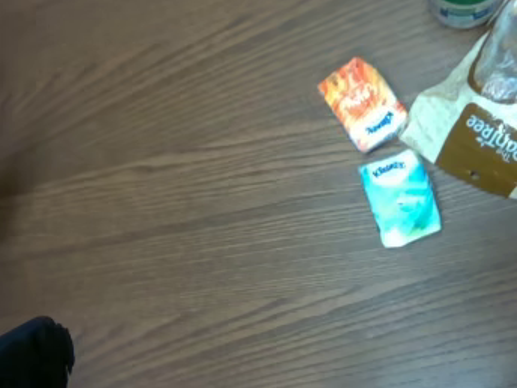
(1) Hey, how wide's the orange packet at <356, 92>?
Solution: Approximately 0.053 m.
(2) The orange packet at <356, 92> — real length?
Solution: Approximately 0.078 m.
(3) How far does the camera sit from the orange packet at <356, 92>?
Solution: Approximately 0.434 m.
